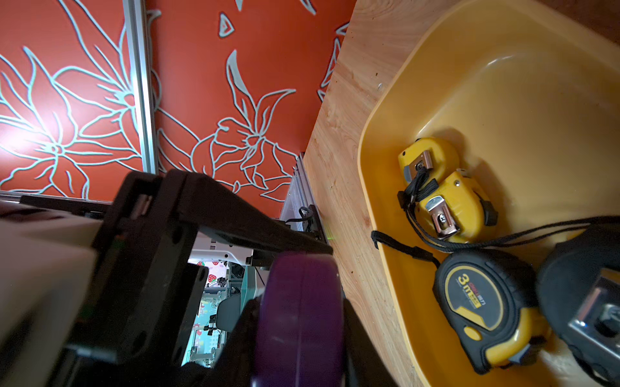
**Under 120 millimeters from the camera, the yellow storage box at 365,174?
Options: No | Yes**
No

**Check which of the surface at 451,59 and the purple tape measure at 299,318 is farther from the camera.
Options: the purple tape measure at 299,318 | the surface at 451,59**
the surface at 451,59

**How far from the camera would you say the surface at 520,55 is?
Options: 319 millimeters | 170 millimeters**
170 millimeters

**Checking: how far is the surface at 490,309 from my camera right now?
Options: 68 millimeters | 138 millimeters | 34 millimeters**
138 millimeters

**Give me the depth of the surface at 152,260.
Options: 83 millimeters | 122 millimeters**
83 millimeters

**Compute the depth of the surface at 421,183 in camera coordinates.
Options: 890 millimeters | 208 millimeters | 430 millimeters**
208 millimeters

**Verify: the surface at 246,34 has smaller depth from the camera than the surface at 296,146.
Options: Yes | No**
Yes

